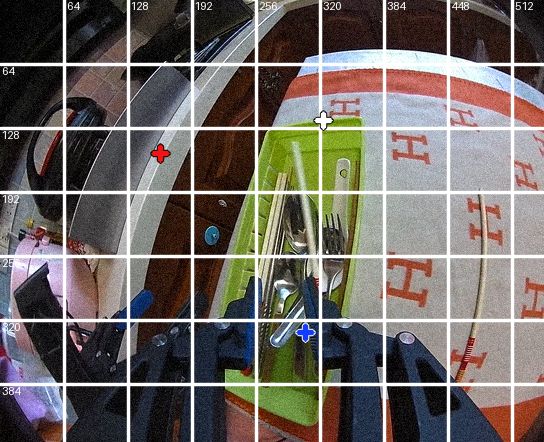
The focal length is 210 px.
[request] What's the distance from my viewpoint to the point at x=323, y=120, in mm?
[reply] I'd estimate 203 millimeters.
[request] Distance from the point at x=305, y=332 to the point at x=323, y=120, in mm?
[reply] 224 millimeters or so.
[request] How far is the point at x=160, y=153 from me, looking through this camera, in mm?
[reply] 265 millimeters from the camera.
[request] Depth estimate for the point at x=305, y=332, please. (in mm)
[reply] The point at x=305, y=332 sits about 188 millimeters away.
